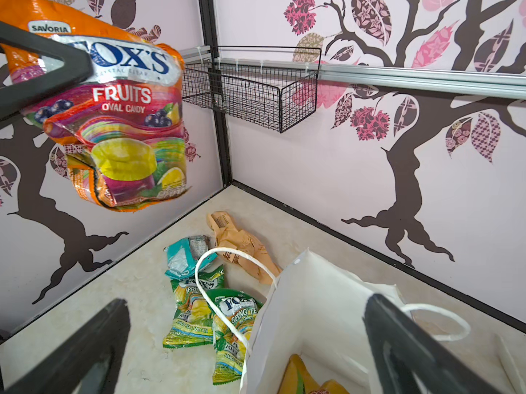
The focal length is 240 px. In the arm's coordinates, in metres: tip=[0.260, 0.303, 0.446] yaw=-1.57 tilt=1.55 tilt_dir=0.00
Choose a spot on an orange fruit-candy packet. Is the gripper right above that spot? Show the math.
Orange fruit-candy packet: pixel (118, 113)
Where the gripper would land: below the image
Error right in the image ~ -0.086 m
Error up in the image ~ 0.113 m
Image right, in the arm's axes = (cos(yaw), sin(yaw)) = (cos(-1.57), sin(-1.57)) = (0.001, -1.000)
Image up, in the arm's axes = (-sin(yaw), cos(yaw)) = (1.000, 0.001)
Move = error right * image right + error up * image up = -0.086 * (0.001, -1.000) + 0.113 * (1.000, 0.001) = (0.113, 0.086) m
Goal = tip + move = (0.260, 0.303) + (0.113, 0.086) = (0.373, 0.389) m
Length of the move = sqrt(0.113**2 + 0.086**2) = 0.142 m
Lined up (within 0.02 m)? 0.142 >= 0.02, so no
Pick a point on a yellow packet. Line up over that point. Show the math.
Yellow packet: pixel (300, 377)
Where the gripper would land: below the image
Error right in the image ~ 0.064 m
Error up in the image ~ 0.139 m
Image right, in the arm's axes = (cos(yaw), sin(yaw)) = (cos(-1.57), sin(-1.57)) = (0.001, -1.000)
Image up, in the arm's axes = (-sin(yaw), cos(yaw)) = (1.000, 0.001)
Move = error right * image right + error up * image up = 0.064 * (0.001, -1.000) + 0.139 * (1.000, 0.001) = (0.139, -0.064) m
Goal = tip + move = (0.260, 0.303) + (0.139, -0.064) = (0.399, 0.239) m
Length of the move = sqrt(0.139**2 + (-0.064)**2) = 0.153 m
Already lined up (within 0.02 m)? 0.153 >= 0.02, so no
